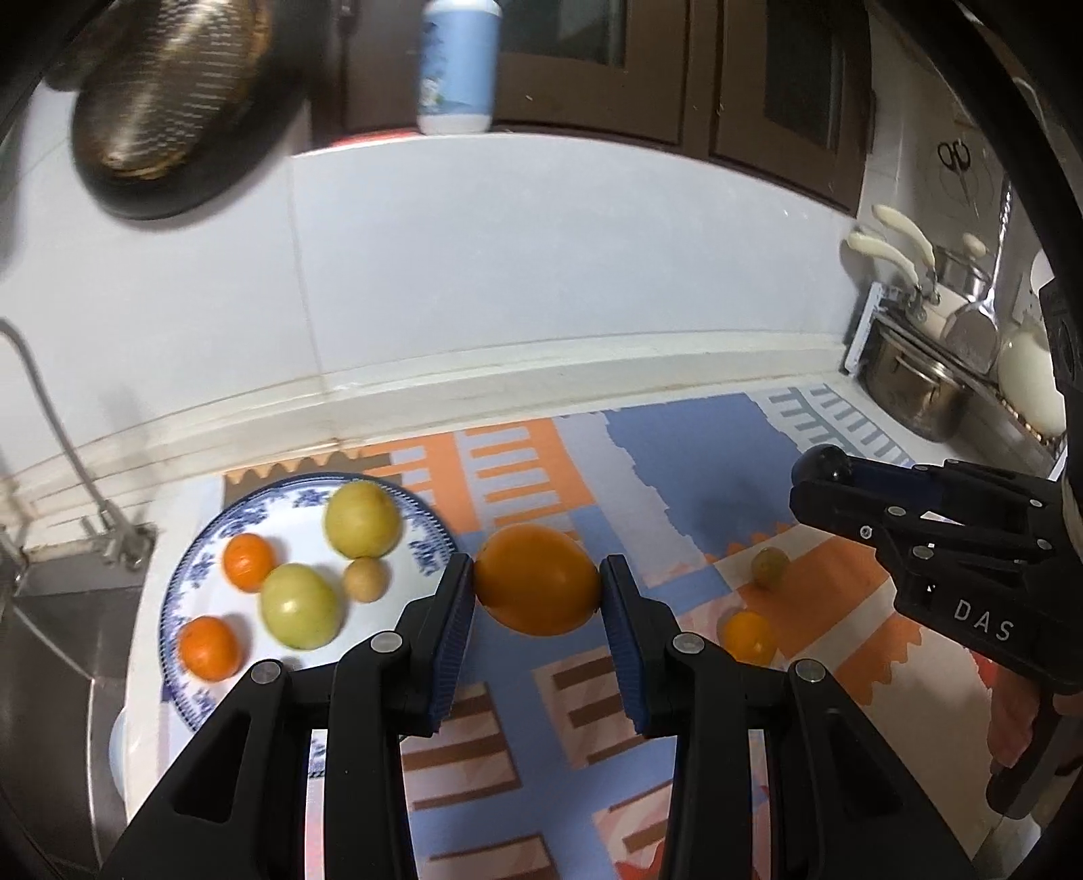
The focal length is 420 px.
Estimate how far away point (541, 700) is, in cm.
18.8
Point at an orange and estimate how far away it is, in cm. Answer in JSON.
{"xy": [537, 580], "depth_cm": 10.3}
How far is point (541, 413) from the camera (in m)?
0.37
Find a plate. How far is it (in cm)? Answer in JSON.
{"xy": [204, 541], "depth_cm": 22.7}
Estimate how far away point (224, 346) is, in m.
0.26
